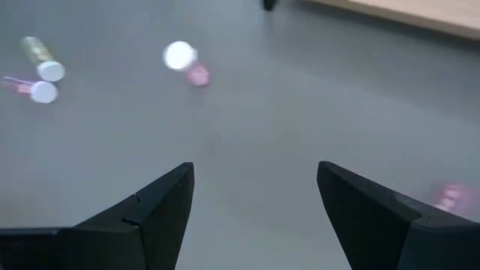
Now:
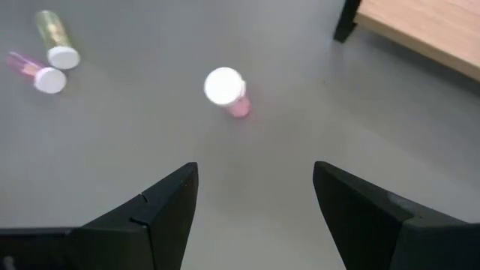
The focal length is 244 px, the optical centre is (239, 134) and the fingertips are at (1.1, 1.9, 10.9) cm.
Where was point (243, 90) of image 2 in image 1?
[195, 55]
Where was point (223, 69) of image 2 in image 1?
[176, 43]
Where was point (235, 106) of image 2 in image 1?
[193, 72]
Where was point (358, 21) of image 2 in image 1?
out of view
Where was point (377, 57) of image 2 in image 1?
[301, 16]
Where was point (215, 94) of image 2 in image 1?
[173, 62]
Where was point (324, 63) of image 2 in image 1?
[260, 29]
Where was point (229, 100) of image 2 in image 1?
[185, 64]
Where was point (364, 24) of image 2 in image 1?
out of view
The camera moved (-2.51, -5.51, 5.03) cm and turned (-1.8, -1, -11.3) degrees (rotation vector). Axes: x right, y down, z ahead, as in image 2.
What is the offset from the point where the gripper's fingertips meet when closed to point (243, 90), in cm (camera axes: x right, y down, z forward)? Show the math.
In image 1: (195, 55)
Lens distortion: small
Without the rotation = (195, 55) rotated by (1.8, 1, 11.3) degrees = (216, 40)
Parallax in y = 40 - 90 = -50 px
Pixels from centre = 40 - 134 = -94 px
Depth = (focal length * move down - pixels from centre * move ahead) / parallax = (244 * (-5.51) - (-94) * 5.03) / (-50) = (-1344.44 - (-472.82)) / (-50) = -871.62 / (-50) = 17.4 cm
Right of the camera = (x - centre x) * depth / focal length = (243 - 239) * 17.4 / 244 = 0.3 cm
Down from the camera = (y - centre y) * depth / focal length = (90 - 134) * 17.4 / 244 = -3.1 cm
From the fingertips = (right, down, depth) - fingertips = (0.3, -3.1, 17.4) - (1.1, 1.9, 10.9) = (-0.8, -5.0, 6.5) cm
Between the fingers? no
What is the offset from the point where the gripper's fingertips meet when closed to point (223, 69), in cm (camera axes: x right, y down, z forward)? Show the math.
In image 1: (176, 43)
Lens distortion: small
Without the rotation = (176, 43) rotated by (1.8, 1, 11.3) degrees = (200, 24)
Parallax in y = 24 - 69 = -45 px
Pixels from centre = 24 - 134 = -110 px
Depth = (focal length * move down - pixels from centre * move ahead) / parallax = (244 * (-5.51) - (-110) * 5.03) / (-45) = (-1344.44 - (-553.3)) / (-45) = -791.14 / (-45) = 17.6 cm
Right of the camera = (x - centre x) * depth / focal length = (223 - 239) * 17.6 / 244 = -1.2 cm
Down from the camera = (y - centre y) * depth / focal length = (69 - 134) * 17.6 / 244 = -4.7 cm
From the fingertips = (right, down, depth) - fingertips = (-1.2, -4.7, 17.6) - (1.1, 1.9, 10.9) = (-2.3, -6.6, 6.7) cm
Between the fingers? no
